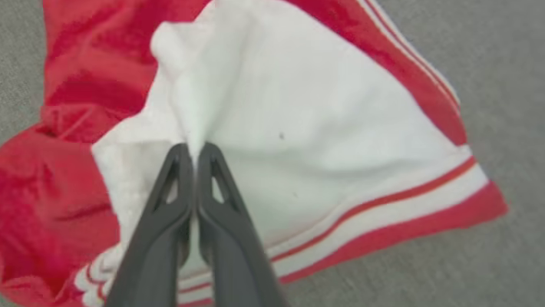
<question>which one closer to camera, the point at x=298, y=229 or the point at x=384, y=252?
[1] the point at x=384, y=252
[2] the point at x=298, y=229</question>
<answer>2</answer>
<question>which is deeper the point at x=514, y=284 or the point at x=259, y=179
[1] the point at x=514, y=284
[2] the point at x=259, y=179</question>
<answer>1</answer>
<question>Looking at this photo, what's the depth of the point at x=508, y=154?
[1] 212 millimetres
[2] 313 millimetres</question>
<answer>1</answer>
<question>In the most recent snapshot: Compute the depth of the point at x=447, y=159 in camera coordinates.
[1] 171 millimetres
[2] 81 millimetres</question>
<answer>1</answer>
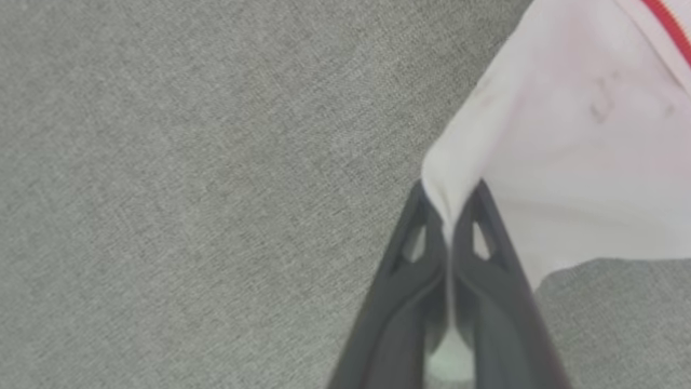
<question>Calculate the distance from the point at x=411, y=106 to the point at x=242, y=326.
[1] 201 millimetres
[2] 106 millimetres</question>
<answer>2</answer>
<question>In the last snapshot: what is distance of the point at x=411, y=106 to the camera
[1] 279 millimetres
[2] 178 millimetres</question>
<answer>2</answer>
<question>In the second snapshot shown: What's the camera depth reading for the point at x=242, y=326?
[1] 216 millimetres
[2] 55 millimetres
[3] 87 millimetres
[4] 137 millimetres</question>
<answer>1</answer>
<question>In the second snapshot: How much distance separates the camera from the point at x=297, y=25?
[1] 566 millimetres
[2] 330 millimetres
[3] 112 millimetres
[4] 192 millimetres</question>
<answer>4</answer>
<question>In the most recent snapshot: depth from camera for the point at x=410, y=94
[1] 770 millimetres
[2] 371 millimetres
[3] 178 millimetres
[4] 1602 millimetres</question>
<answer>3</answer>
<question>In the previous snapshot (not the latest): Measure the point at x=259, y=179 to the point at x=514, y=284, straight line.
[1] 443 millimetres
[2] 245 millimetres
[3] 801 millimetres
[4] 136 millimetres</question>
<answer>4</answer>
